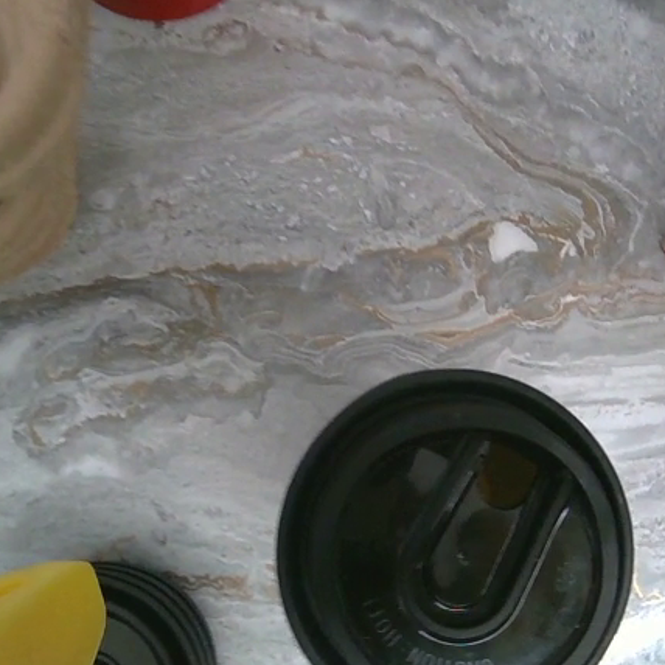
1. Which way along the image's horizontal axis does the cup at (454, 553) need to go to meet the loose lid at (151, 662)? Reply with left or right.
left
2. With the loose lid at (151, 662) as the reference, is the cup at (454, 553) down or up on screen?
up
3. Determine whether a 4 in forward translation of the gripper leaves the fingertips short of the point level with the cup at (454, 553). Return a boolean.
false
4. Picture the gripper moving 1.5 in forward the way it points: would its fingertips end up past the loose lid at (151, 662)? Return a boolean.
false
